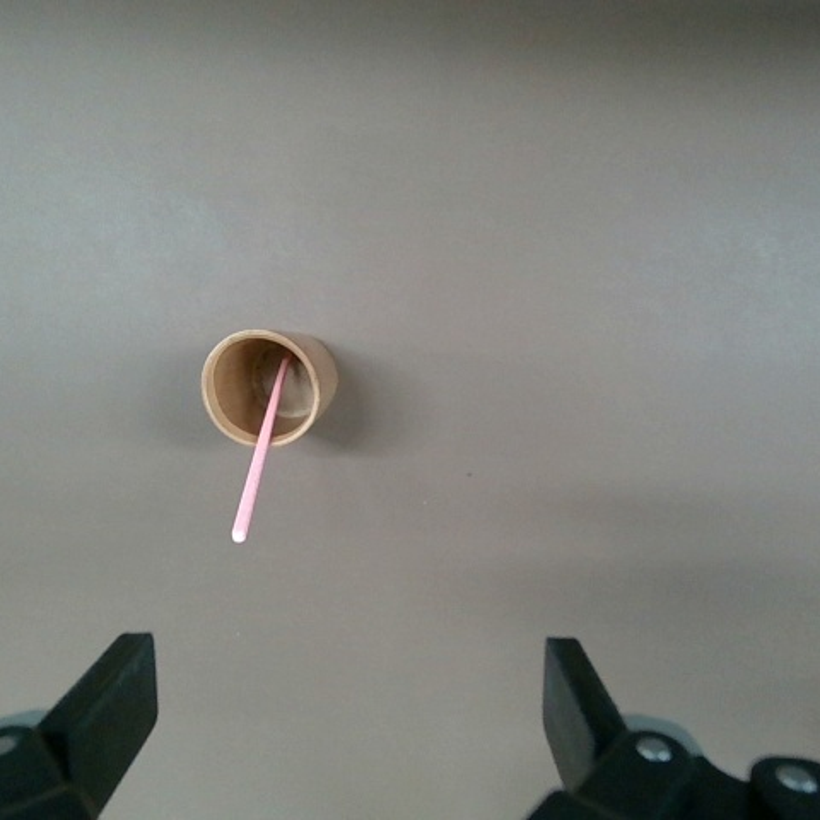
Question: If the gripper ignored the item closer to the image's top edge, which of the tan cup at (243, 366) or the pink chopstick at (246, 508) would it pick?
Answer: the pink chopstick

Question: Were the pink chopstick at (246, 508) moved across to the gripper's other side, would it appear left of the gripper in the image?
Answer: no

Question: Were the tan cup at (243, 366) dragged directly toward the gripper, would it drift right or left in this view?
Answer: right

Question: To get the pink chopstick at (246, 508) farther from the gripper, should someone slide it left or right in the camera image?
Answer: left

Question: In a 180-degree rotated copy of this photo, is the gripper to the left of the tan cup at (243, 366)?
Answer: yes

